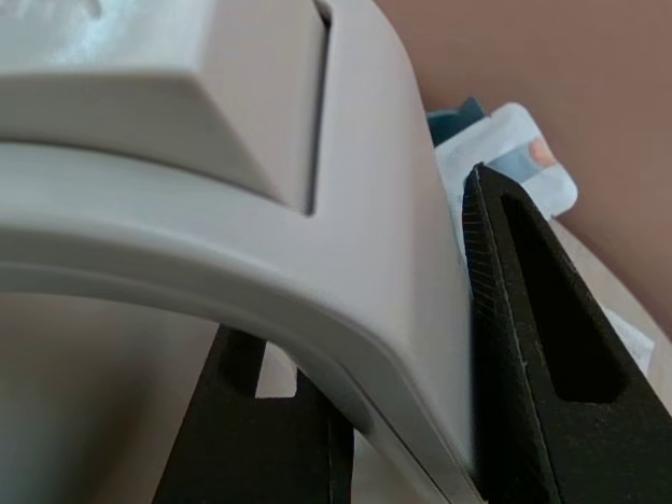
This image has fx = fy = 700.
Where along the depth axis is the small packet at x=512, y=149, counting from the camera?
It's about 39.3 cm away.
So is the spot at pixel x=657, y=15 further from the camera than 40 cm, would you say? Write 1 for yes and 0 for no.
0
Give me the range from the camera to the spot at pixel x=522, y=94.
Somewhere near 38.4 cm.
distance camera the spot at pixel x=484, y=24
The spot at pixel x=484, y=24 sits about 36.1 cm away.
